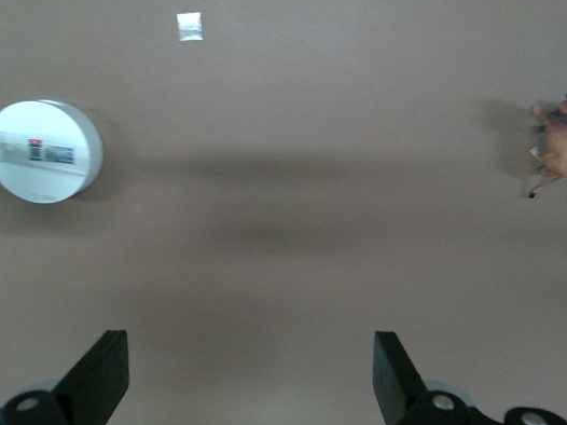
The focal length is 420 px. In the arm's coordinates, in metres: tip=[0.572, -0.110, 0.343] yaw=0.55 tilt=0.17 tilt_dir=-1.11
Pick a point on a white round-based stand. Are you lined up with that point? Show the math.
White round-based stand: pixel (41, 150)
Going straight down, the gripper lands at: (274, 158)
Offset right in the picture ≈ -0.266 m
Offset up in the picture ≈ 0.019 m
Picture right, in the arm's axes = (cos(yaw), sin(yaw)) = (cos(0.55), sin(0.55)) = (0.853, 0.523)
Picture up, in the arm's axes = (-sin(yaw), cos(yaw)) = (-0.523, 0.853)
Move = offset right * picture right + offset up * picture up = -0.266 * (0.853, 0.523) + 0.019 * (-0.523, 0.853) = (-0.237, -0.123) m
Target = tip + move = (0.572, -0.110) + (-0.237, -0.123) = (0.335, -0.233) m
Length of the move = sqrt((-0.237)^2 + (-0.123)^2) = 0.267 m
Lined up (within 0.02 m)? 0.267 >= 0.02, so no
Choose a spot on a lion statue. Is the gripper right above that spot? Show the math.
Lion statue: pixel (566, 123)
Going straight down, the gripper lands at: (274, 158)
Offset right in the picture ≈ 0.309 m
Offset up in the picture ≈ 0.045 m
Picture right, in the arm's axes = (cos(yaw), sin(yaw)) = (cos(0.55), sin(0.55)) = (0.853, 0.523)
Picture up, in the arm's axes = (-sin(yaw), cos(yaw)) = (-0.523, 0.853)
Move = offset right * picture right + offset up * picture up = 0.309 * (0.853, 0.523) + 0.045 * (-0.523, 0.853) = (0.240, 0.200) m
Target = tip + move = (0.572, -0.110) + (0.240, 0.200) = (0.812, 0.090) m
Length of the move = sqrt(0.240^2 + 0.200^2) = 0.312 m
Lined up (within 0.02 m)? 0.312 >= 0.02, so no
